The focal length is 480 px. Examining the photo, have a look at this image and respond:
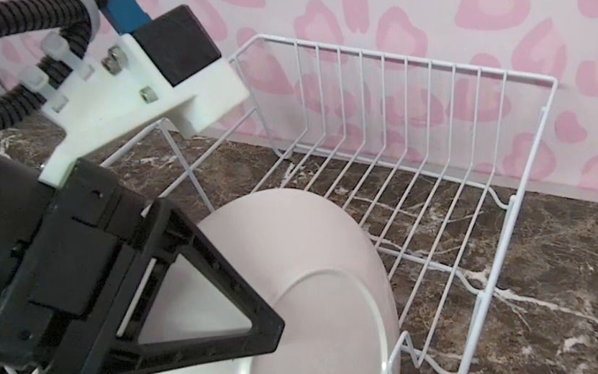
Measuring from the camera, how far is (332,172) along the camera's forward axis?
56.8 cm

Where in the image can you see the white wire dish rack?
(387, 64)

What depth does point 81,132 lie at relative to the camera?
0.716ft

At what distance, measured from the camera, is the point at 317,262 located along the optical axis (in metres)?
0.277

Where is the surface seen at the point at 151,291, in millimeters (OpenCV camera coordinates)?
(-53, 38, 204)

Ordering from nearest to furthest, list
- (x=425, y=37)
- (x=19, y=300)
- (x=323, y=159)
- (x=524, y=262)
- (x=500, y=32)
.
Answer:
(x=19, y=300)
(x=524, y=262)
(x=500, y=32)
(x=425, y=37)
(x=323, y=159)

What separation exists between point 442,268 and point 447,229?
0.166ft

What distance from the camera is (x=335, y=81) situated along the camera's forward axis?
0.568 metres

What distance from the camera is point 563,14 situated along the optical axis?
40.1 cm

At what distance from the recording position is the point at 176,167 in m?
0.632

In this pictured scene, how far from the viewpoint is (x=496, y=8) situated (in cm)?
43.1

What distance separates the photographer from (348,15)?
1.687 feet

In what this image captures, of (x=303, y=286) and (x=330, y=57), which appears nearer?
(x=303, y=286)

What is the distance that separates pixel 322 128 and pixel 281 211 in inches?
13.67

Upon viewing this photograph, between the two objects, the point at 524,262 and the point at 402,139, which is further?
the point at 402,139

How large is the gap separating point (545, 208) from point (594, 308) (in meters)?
0.122

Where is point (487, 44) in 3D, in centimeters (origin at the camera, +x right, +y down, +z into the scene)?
(18.4, -13.1, 45.3)

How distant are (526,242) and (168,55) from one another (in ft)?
1.138
